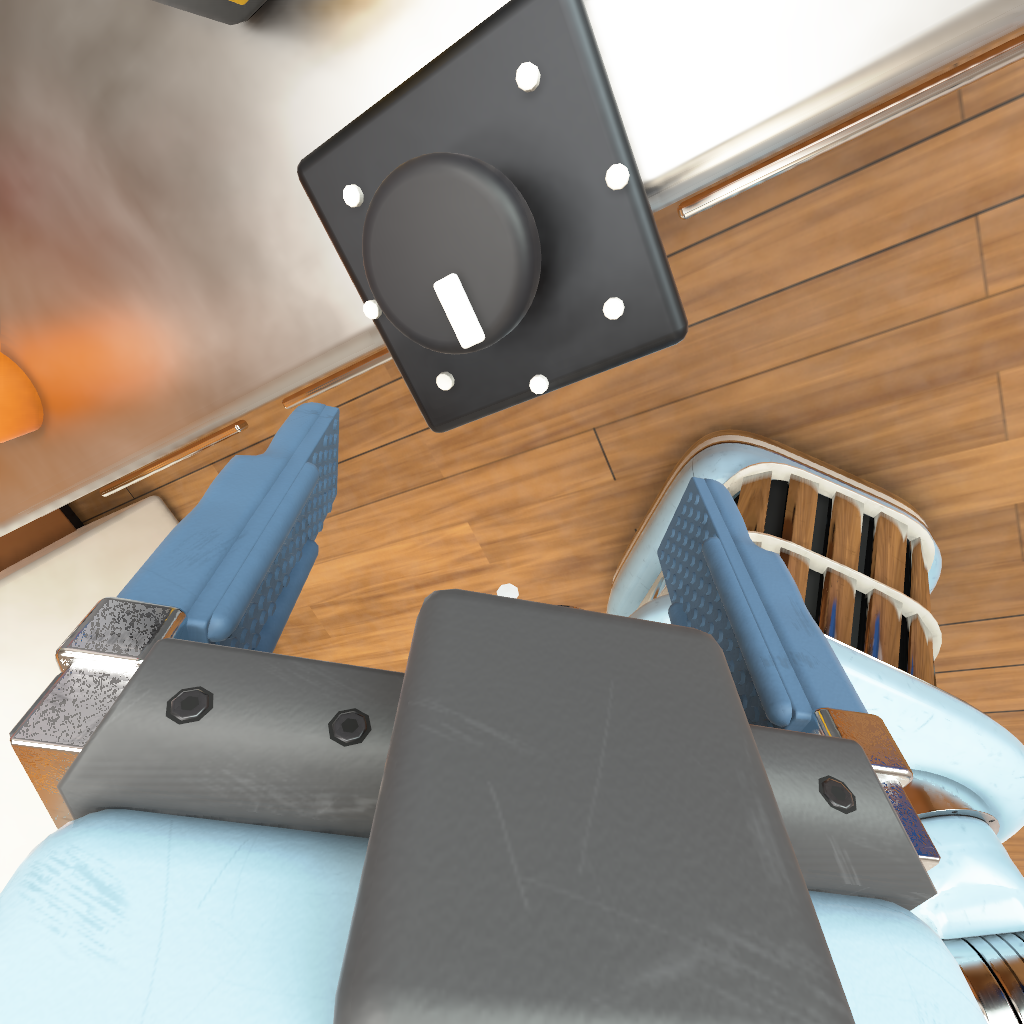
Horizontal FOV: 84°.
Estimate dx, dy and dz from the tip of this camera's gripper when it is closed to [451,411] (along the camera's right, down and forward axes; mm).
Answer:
(-17, -22, 8)

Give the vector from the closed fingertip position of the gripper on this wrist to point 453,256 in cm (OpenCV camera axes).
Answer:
(-1.2, -4.6, -4.0)

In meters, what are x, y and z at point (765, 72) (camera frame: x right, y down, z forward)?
(0.052, -0.090, 0.116)

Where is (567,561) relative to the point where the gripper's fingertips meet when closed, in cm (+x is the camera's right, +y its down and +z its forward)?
(12.8, 12.1, 114.4)

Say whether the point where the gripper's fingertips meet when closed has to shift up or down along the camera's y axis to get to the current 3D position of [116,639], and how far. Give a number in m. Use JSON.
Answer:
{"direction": "down", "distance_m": 0.025}

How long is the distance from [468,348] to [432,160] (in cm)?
3.7

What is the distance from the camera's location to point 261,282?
17.5 centimetres

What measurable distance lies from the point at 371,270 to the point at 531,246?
36mm

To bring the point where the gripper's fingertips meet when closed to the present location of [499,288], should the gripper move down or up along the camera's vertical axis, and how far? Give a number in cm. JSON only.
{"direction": "up", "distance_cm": 3.9}

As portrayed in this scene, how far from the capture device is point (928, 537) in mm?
861

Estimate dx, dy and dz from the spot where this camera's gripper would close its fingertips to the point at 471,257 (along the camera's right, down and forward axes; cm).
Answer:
(-0.8, -4.5, -4.1)

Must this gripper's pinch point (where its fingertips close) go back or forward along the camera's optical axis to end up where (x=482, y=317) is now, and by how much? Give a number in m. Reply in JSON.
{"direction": "back", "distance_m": 0.035}

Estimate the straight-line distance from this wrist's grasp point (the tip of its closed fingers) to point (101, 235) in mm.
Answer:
159

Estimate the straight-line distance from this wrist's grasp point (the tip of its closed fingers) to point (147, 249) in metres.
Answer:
0.141

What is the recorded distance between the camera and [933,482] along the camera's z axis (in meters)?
0.983

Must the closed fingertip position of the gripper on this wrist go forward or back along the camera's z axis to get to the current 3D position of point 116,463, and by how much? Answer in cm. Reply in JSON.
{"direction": "forward", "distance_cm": 8.0}

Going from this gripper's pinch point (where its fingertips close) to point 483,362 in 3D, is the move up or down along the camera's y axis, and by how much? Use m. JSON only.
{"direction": "up", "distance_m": 0.034}

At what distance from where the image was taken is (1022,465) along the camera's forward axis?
0.929 m

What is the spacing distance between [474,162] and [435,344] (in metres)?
0.037

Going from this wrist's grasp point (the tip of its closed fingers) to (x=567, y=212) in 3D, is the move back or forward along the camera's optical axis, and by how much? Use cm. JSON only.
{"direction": "back", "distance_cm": 2.7}
